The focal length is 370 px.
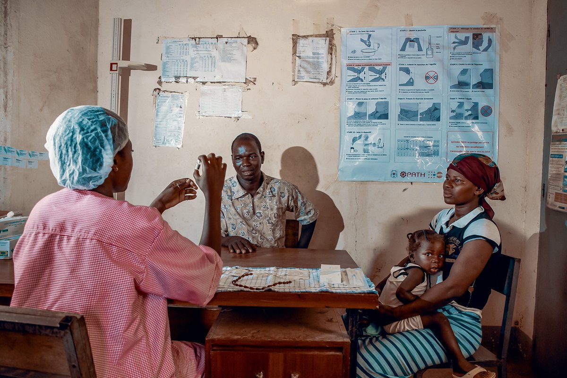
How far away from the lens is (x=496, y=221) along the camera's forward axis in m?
3.16

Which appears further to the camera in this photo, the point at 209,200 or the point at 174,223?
the point at 174,223

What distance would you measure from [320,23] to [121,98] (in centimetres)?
192

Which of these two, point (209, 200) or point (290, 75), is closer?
point (209, 200)

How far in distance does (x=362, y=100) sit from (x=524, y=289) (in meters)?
2.08

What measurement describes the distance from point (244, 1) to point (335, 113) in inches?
50.5

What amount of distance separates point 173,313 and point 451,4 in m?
3.21

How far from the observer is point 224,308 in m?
1.93

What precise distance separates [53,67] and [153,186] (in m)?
1.24

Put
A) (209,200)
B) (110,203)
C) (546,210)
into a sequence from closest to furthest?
(110,203) → (209,200) → (546,210)

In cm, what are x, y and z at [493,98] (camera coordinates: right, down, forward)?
(176, -76, 312)

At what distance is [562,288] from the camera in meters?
2.52

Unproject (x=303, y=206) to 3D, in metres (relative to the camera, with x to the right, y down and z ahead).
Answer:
(0.16, 0.14, 3.00)

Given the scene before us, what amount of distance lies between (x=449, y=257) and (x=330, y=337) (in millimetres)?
888

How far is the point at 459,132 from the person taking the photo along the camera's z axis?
3.16 m

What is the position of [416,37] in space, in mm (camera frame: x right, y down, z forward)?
(1133, -1290, 3162)

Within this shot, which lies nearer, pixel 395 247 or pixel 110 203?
pixel 110 203

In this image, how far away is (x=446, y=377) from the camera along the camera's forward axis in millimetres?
2836

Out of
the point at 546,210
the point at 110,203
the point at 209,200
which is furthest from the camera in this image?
the point at 546,210

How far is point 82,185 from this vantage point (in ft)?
3.98

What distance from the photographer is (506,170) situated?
3141 mm

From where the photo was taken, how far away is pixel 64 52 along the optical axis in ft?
9.96

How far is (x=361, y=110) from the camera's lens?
3.23m
